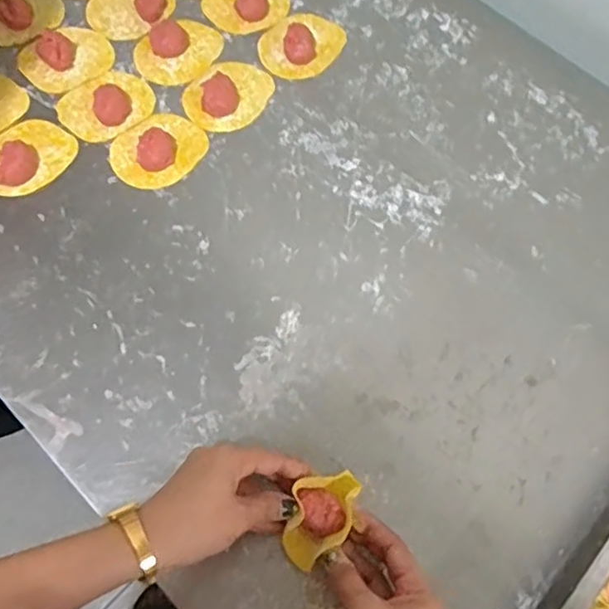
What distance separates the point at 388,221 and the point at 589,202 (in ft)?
0.60

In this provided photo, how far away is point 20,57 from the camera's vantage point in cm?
62.9

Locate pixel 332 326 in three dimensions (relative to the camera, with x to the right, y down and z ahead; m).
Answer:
(0.023, 0.018, 0.541)

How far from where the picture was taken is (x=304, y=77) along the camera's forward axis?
636 millimetres

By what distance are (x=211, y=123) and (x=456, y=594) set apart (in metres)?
0.45

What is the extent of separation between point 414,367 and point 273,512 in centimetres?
16.6

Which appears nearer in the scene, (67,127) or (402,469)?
(402,469)

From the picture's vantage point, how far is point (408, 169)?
1.966ft

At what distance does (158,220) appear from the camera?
1.880ft

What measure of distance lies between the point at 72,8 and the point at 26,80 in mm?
98

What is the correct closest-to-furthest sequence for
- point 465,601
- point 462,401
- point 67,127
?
point 465,601 < point 462,401 < point 67,127

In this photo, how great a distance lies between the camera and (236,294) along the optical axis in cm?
55.0

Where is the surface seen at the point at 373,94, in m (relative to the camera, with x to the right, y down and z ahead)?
(0.068, -0.206, 0.634)

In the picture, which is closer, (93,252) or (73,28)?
(93,252)

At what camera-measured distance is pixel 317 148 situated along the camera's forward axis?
606mm

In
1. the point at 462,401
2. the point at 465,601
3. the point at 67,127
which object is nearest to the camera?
the point at 465,601

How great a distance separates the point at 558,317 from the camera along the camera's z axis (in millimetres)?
549

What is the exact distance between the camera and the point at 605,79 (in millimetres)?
644

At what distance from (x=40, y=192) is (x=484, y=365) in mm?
417

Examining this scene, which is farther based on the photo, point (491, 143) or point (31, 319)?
point (491, 143)

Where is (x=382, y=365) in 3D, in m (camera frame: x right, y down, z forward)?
(0.064, 0.050, 0.530)

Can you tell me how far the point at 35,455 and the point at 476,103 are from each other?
42.37 inches

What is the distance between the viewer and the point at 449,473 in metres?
0.50
